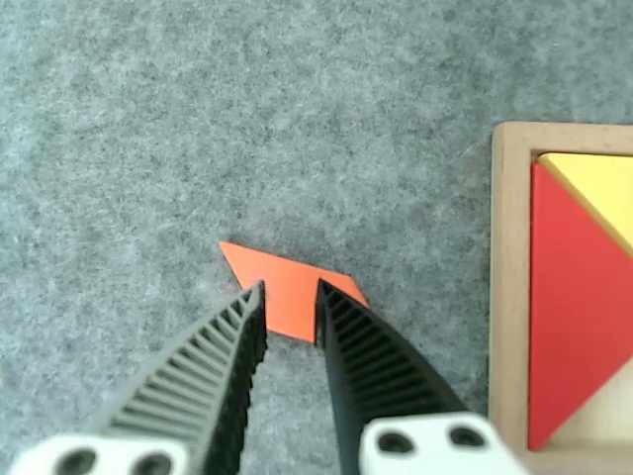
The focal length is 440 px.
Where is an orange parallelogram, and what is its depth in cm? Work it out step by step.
Position in the image: (282, 269)
Edges: (278, 332), (298, 261)
Size in pixels = √((298 − 278)² + (332 − 261)²) = 74 px
Real size ≈ 2.4 cm
Depth = focal length × real size ÷ size in pixels = 440 × 2.4 ÷ 74 = 14.3 cm
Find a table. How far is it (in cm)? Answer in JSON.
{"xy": [148, 120], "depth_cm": 15.6}
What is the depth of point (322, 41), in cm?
15.6
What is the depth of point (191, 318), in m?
0.151
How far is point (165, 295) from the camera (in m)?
0.152
